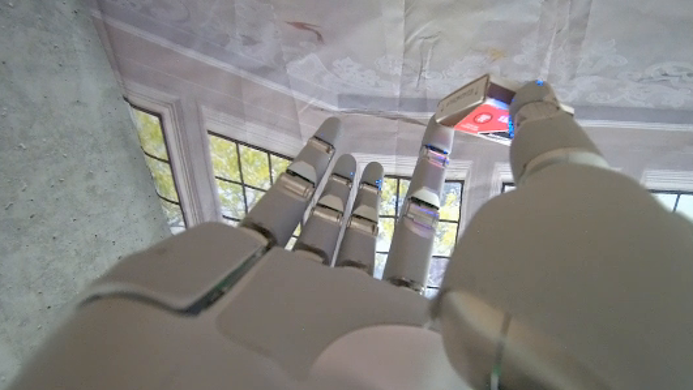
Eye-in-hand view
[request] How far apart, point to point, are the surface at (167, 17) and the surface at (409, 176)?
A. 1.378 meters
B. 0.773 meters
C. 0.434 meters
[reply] C. 0.434 meters
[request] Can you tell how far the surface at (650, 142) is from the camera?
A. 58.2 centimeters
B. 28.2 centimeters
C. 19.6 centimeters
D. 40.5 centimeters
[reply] D. 40.5 centimeters
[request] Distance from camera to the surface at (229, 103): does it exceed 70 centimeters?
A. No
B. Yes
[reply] A. No
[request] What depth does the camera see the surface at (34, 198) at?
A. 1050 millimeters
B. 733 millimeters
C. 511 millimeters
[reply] C. 511 millimeters
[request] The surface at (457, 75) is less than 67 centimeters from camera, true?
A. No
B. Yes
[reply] B. Yes
